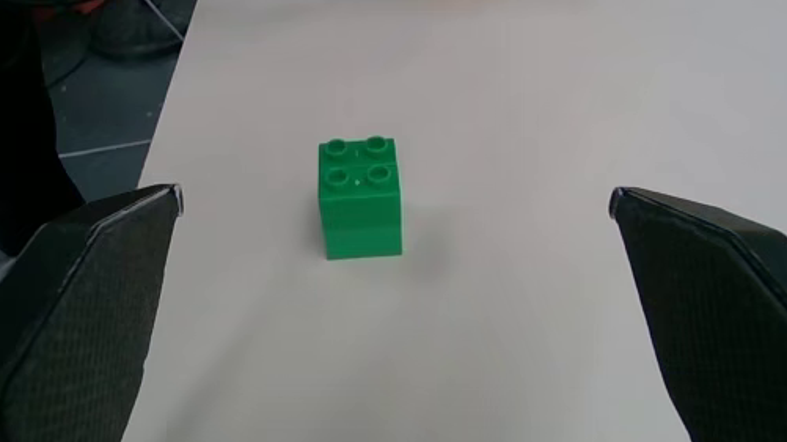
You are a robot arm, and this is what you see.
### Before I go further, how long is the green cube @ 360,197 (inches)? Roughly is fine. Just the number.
2

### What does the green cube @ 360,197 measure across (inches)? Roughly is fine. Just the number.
1

